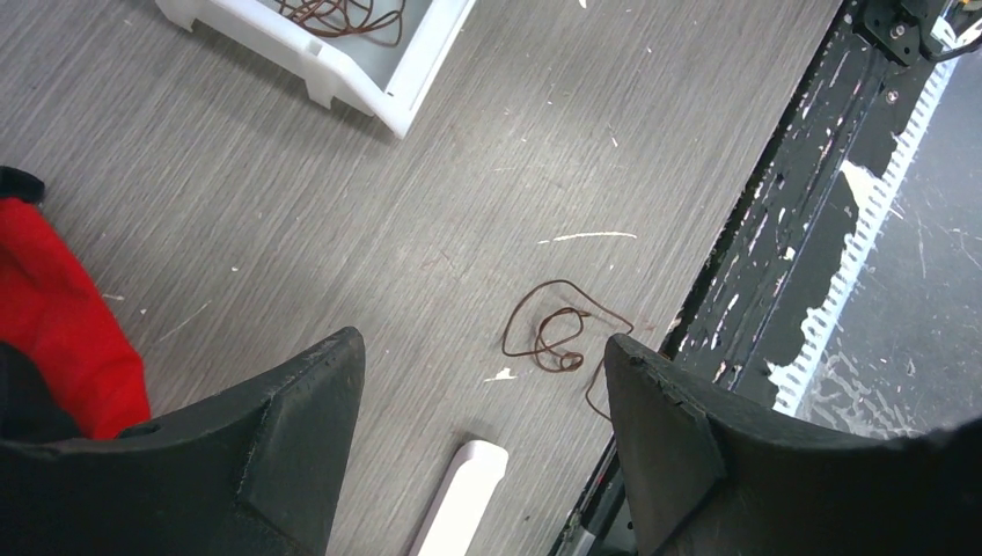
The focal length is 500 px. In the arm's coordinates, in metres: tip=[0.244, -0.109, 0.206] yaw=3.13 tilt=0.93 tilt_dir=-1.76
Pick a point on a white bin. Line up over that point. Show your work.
White bin: at (336, 72)
Where the gripper would land: (418, 316)
Gap right in the picture ≈ -0.050 m
Gap up in the picture ≈ 0.126 m
Picture right, in the arm's axes = (cos(yaw), sin(yaw)) = (cos(3.13), sin(3.13)) = (-1.000, 0.012)
Picture up, in the arm's axes = (-sin(yaw), cos(yaw)) = (-0.012, -1.000)
Move = gap right * picture right + gap up * picture up = -0.050 * (-1.000, 0.012) + 0.126 * (-0.012, -1.000) = (0.048, -0.127) m
Goal = tip + move = (0.244, -0.109) + (0.048, -0.127) = (0.292, -0.236) m
Distance to move = sqrt(0.048^2 + (-0.127)^2) = 0.136 m
Lined up before moving (within 0.02 m)? 0.136 >= 0.02, so no
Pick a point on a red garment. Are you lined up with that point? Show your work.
Red garment: at (59, 324)
Where the gripper would land: (418, 316)
Gap right in the picture ≈ -0.199 m
Gap up in the picture ≈ -0.003 m
Picture right, in the arm's axes = (cos(yaw), sin(yaw)) = (cos(3.13), sin(3.13)) = (-1.000, 0.012)
Picture up, in the arm's axes = (-sin(yaw), cos(yaw)) = (-0.012, -1.000)
Move = gap right * picture right + gap up * picture up = -0.199 * (-1.000, 0.012) + (-0.003) * (-0.012, -1.000) = (0.199, 0.001) m
Goal = tip + move = (0.244, -0.109) + (0.199, 0.001) = (0.443, -0.108) m
Distance to move = sqrt(0.199^2 + 0.001^2) = 0.199 m
Lined up (within 0.02 m)? 0.199 >= 0.02, so no
